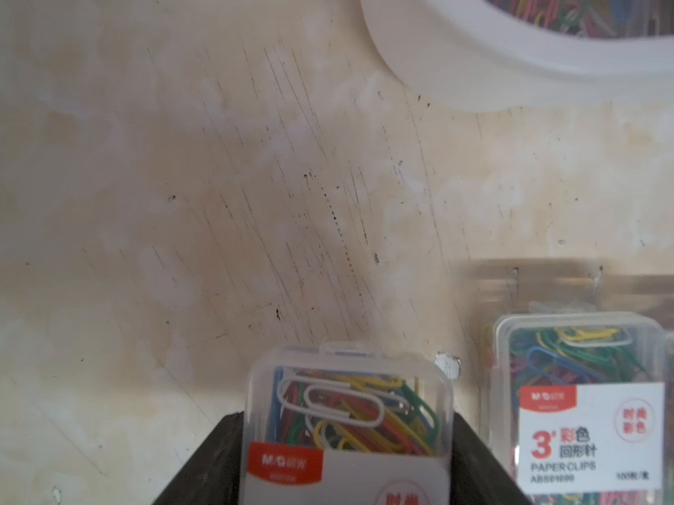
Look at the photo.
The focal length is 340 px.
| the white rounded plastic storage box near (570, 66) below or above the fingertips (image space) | above |
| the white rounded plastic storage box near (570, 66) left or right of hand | right |
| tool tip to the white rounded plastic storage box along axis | 6mm |
